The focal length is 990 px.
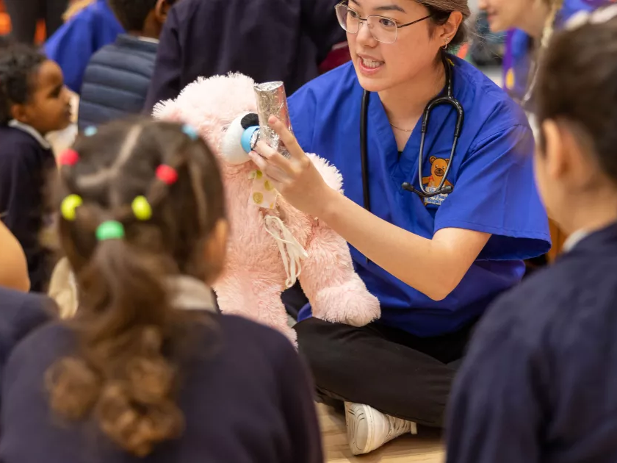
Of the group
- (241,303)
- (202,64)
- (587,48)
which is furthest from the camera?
(202,64)

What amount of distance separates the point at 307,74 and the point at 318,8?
170 millimetres

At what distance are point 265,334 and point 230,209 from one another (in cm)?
74

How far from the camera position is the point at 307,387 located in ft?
3.34

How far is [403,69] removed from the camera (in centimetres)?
176

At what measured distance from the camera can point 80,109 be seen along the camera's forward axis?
120 inches

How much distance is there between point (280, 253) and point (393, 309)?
1.07ft

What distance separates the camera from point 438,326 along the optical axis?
6.36ft

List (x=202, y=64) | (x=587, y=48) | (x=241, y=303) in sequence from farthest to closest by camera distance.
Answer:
(x=202, y=64) → (x=241, y=303) → (x=587, y=48)

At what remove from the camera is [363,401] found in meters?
1.95

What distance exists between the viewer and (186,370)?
0.92 m

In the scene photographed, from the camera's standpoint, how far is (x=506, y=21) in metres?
2.68

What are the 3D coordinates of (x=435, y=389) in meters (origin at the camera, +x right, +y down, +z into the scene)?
(0.25, 0.30, 1.91)

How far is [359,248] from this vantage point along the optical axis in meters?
1.66

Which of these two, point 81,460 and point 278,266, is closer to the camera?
point 81,460

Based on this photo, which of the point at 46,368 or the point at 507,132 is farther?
the point at 507,132

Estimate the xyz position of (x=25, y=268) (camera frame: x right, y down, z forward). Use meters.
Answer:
(-0.40, 0.05, 1.42)

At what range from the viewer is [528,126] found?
1.81 meters

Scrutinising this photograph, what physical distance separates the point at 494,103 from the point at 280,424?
99 cm

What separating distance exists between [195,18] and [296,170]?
1.15m

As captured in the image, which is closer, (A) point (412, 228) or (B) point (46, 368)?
(B) point (46, 368)

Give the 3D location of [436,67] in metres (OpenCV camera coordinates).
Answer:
(0.24, -0.31, 1.85)

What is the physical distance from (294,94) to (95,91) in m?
1.21
